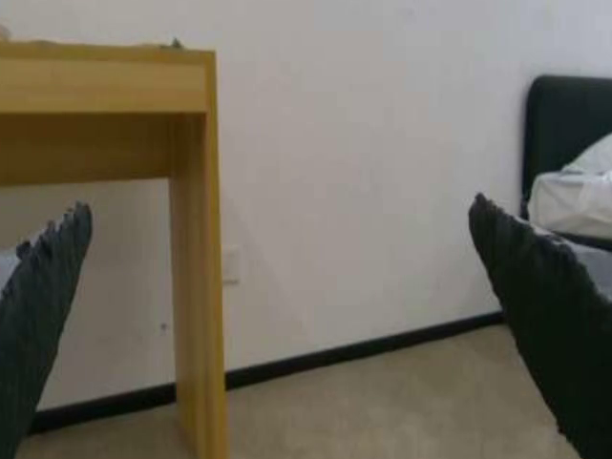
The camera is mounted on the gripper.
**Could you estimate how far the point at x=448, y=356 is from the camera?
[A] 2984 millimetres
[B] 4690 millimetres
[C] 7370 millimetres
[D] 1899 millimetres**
D

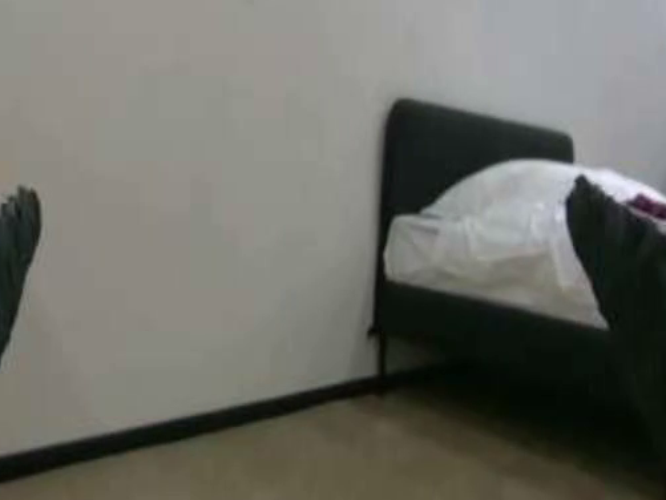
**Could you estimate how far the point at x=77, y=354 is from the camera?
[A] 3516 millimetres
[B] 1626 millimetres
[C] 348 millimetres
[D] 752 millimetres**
B

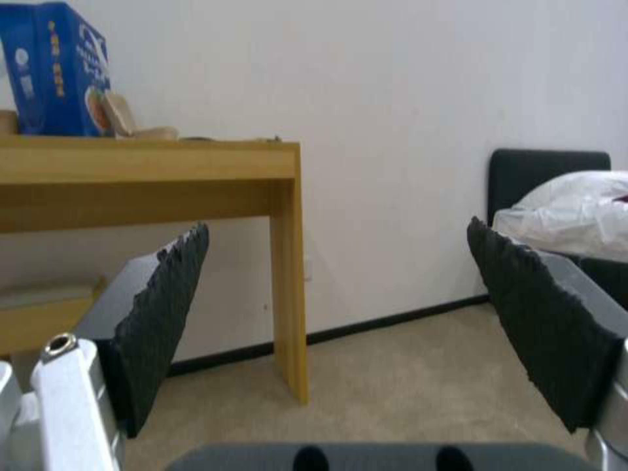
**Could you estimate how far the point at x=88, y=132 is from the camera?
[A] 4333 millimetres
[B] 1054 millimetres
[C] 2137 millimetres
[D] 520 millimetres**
B

